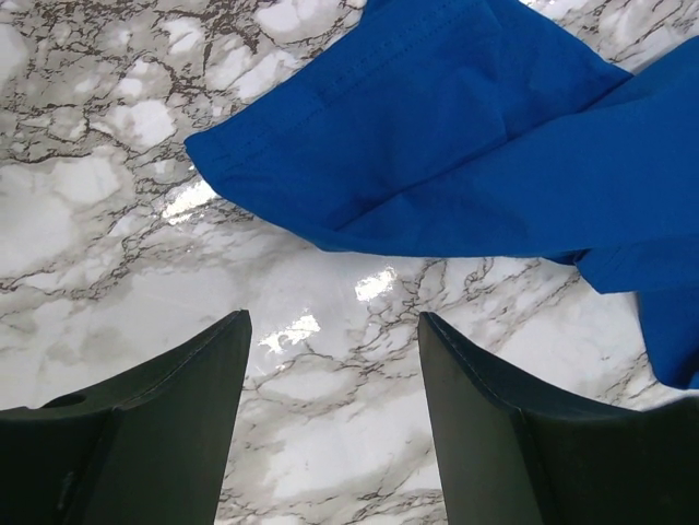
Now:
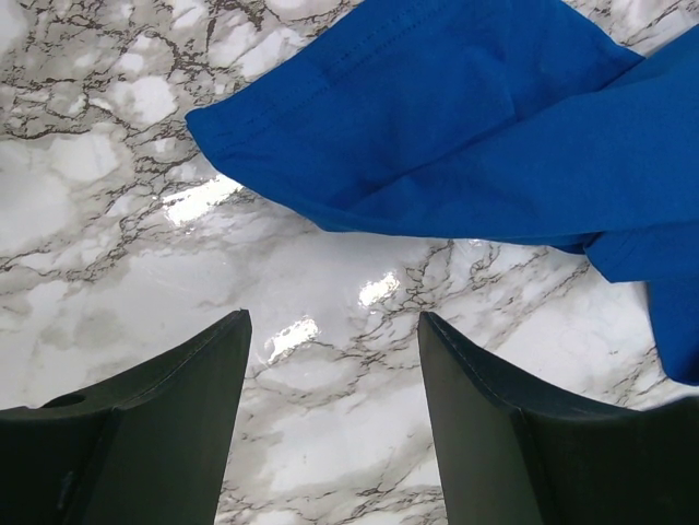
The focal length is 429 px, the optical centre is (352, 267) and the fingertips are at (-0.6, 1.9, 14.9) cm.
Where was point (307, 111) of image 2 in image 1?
[303, 132]
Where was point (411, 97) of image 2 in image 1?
[404, 118]
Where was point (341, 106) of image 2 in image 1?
[336, 127]
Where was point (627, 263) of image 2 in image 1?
[616, 275]
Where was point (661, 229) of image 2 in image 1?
[648, 242]
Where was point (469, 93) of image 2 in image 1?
[461, 113]
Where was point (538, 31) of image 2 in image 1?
[528, 50]
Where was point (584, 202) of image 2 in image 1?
[573, 220]
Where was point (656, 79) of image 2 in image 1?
[645, 99]
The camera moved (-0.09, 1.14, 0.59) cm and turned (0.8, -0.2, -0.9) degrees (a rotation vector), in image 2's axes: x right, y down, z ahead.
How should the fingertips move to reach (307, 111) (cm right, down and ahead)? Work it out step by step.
Match in image 1: (303, 132)
Lens distortion: small
With the camera's turn undone = (303, 132) rotated by (-0.8, 0.2, 0.9) degrees = (307, 138)
Shift in y = 138 − 111 = 27 px
Pixels from centre = 138 − 267 = -129 px
Depth = (focal length × move down − pixels from centre × move ahead) ÷ shift = (429 × 1.14 − (-129) × 0.59) ÷ 27 = (489.06 − (-76.11)) ÷ 27 = 565.17 ÷ 27 = 20.9 cm
Right of the camera = (x − centre x) × depth ÷ focal length = (307 − 352) × 20.9 ÷ 429 = -2.2 cm
Down from the camera = (y − centre y) × depth ÷ focal length = (111 − 267) × 20.9 ÷ 429 = -7.6 cm
Offset = (right, down, depth) − fingertips = (-2.2, -7.6, 20.9) − (-0.6, 1.9, 14.9) = (-1.6, -9.5, 6.0) cm
Between the fingers? no
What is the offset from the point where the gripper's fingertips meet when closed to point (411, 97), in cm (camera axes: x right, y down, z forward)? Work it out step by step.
Match in image 1: (404, 118)
Lens distortion: small
With the camera's turn undone = (404, 118) rotated by (-0.8, 0.2, 0.9) degrees = (408, 125)
Shift in y = 125 − 97 = 28 px
Pixels from centre = 125 − 267 = -142 px
Depth = (focal length × move down − pixels from centre × move ahead) ÷ shift = (429 × 1.14 − (-142) × 0.59) ÷ 28 = (489.06 − (-83.78)) ÷ 28 = 572.84 ÷ 28 = 20.5 cm
Right of the camera = (x − centre x) × depth ÷ focal length = (411 − 352) × 20.5 ÷ 429 = 2.8 cm
Down from the camera = (y − centre y) × depth ÷ focal length = (97 − 267) × 20.5 ÷ 429 = -8.1 cm
Offset = (right, down, depth) − fingertips = (2.8, -8.1, 20.5) − (-0.6, 1.9, 14.9) = (3.4, -10.0, 5.6) cm
Between the fingers? no
